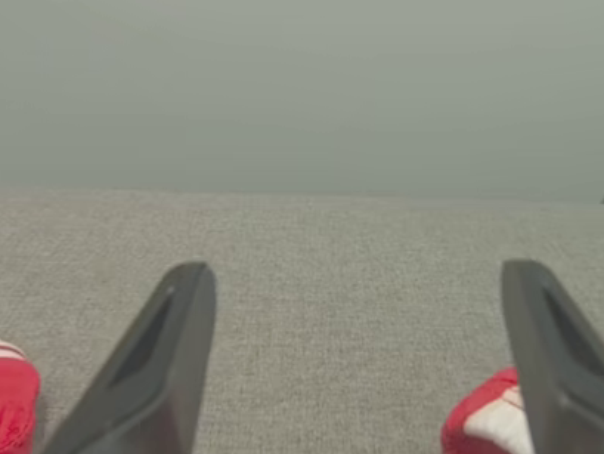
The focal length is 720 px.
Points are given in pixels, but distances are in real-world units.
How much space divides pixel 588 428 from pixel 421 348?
0.186m

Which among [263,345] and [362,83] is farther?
[362,83]

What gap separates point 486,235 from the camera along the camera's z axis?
34.0cm

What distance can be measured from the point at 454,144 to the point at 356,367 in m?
0.437

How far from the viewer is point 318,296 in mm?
289

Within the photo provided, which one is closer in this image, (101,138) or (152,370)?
(152,370)

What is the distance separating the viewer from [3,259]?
1.033 ft

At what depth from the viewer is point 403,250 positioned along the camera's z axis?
32.5 centimetres

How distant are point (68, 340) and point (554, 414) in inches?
8.51

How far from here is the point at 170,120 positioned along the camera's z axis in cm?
65.1

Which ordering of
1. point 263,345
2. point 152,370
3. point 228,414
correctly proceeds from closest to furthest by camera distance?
point 152,370
point 228,414
point 263,345

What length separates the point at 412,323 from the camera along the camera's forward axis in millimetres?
273

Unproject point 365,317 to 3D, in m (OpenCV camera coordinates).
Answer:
(0.025, 0.035, 0.275)

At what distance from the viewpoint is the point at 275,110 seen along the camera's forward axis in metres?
0.642

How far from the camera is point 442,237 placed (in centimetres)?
33.7

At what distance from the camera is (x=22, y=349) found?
0.852 feet

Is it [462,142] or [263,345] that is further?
[462,142]

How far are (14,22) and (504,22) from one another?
403mm

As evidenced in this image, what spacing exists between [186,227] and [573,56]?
1.365 ft

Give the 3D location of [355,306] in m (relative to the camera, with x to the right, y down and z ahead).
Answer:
(0.021, 0.032, 0.283)

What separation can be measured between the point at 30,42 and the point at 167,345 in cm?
59.4

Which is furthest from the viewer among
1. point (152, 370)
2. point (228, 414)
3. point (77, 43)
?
point (77, 43)

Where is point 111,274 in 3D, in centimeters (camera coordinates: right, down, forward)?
(-7.6, 2.0, 30.4)
